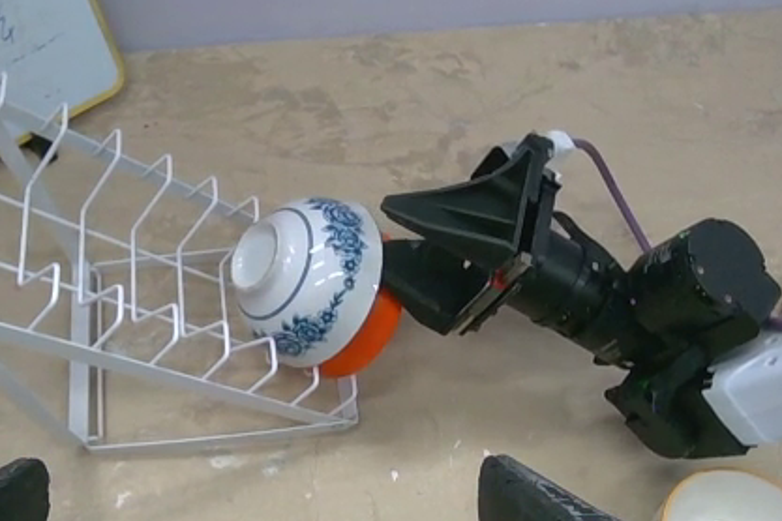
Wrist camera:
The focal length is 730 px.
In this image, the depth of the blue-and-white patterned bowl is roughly 45 cm.
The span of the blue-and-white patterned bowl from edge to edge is 10 cm.
